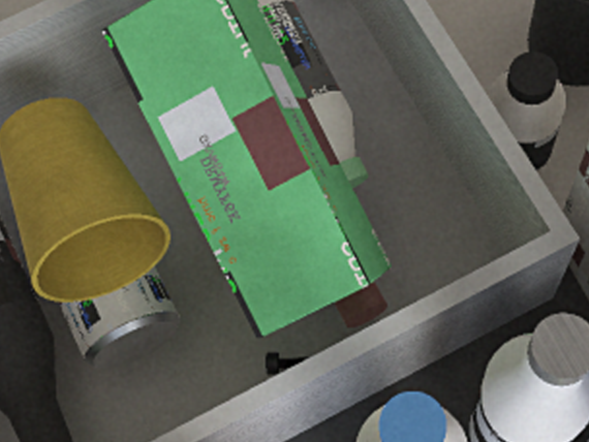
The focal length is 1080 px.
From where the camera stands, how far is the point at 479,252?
734 mm

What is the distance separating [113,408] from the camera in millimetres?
722

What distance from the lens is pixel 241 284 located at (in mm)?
611

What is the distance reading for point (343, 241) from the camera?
593mm

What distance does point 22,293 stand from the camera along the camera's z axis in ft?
2.322

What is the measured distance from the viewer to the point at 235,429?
610 millimetres

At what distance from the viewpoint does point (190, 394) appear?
0.720 metres

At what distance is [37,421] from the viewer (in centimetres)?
67.7

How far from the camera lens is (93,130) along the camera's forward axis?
665 millimetres
